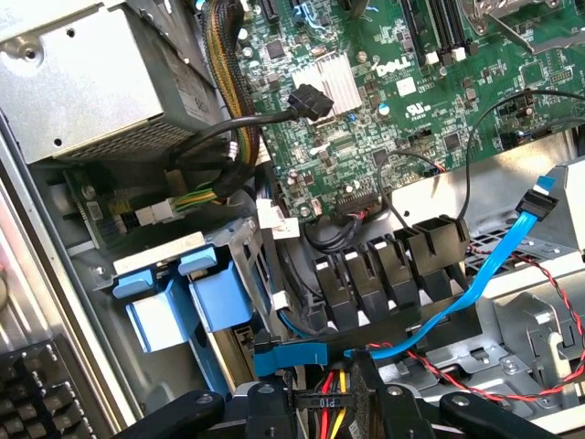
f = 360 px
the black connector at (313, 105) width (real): 24 mm
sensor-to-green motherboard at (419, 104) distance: 286 mm
